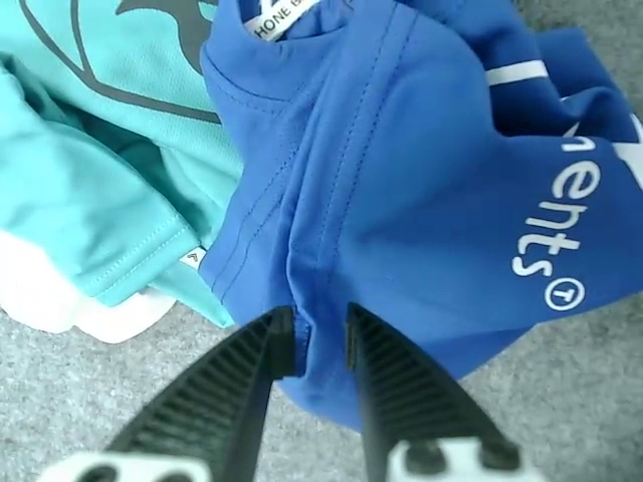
Comparing how far the surface at <555, 449> and the surface at <77, 175> are from the camera, the farther is the surface at <555, 449>.
The camera depth at the surface at <340, 46> is 0.134 m.
The surface at <357, 104> is at a depth of 0.138 m.
Relative to the camera, the surface at <407, 39> sits at a depth of 0.128 m.
The distance from the camera to the surface at <559, 399> comes out to 0.211 m.
The surface at <273, 445> has a depth from the camera of 0.242 m.
Taking depth into account, the surface at <357, 104> and the surface at <273, 445> are 0.186 m apart.
